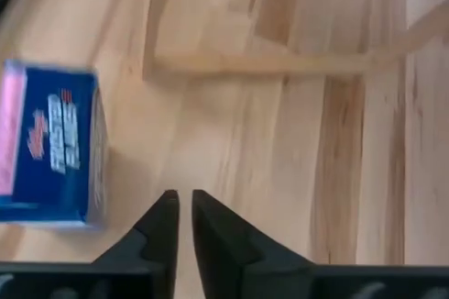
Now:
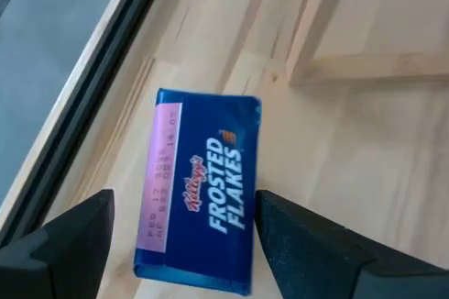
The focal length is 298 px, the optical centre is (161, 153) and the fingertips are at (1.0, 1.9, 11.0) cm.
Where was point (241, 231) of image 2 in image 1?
[76, 170]
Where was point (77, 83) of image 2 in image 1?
out of view
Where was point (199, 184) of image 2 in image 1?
[41, 133]
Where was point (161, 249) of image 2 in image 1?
[9, 190]
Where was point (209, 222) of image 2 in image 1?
[50, 163]
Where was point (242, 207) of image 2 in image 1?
[77, 150]
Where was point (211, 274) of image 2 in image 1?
[56, 207]
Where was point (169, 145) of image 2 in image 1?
[15, 106]
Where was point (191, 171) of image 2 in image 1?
[34, 123]
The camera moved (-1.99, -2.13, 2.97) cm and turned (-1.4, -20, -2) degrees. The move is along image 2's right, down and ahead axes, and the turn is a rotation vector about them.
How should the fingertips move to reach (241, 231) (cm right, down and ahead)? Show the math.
In image 1: (76, 170)
Lens distortion: small
Without the rotation = (76, 170) rotated by (1.4, 20, 2) degrees = (182, 161)
Parallax in y = 161 - 231 = -70 px
Pixels from centre = 161 - 153 = 8 px
Depth = (focal length * move down - pixels from centre * move ahead) / parallax = (298 * (-2.13) - 8 * 2.97) / (-70) = (-634.74 - 23.76) / (-70) = -658.5 / (-70) = 9.4 cm
Right of the camera = (x - centre x) * depth / focal length = (241 - 161) * 9.4 / 298 = 2.5 cm
Down from the camera = (y - centre y) * depth / focal length = (231 - 153) * 9.4 / 298 = 2.5 cm
From the fingertips = (right, down, depth) - fingertips = (2.5, 2.5, 9.4) - (1.0, 1.9, 11.0) = (1.5, 0.6, -1.6) cm
Is that point where the fingertips would close? yes
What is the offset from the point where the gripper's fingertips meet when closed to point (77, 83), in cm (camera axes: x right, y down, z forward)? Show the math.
In image 1: out of view, so can't triangulate
Depth by eye ~ 25.8 cm
Right of the camera = (x - centre x) * depth / focal length = (77 - 161) * 25.8 / 298 = -7.3 cm
Down from the camera = (y - centre y) * depth / focal length = (83 - 153) * 25.8 / 298 = -6.1 cm
From the fingertips = (right, down, depth) - fingertips = (-7.3, -6.1, 25.8) - (1.0, 1.9, 11.0) = (-8.3, -8.0, 14.8) cm
Is that point where the fingertips would close? no
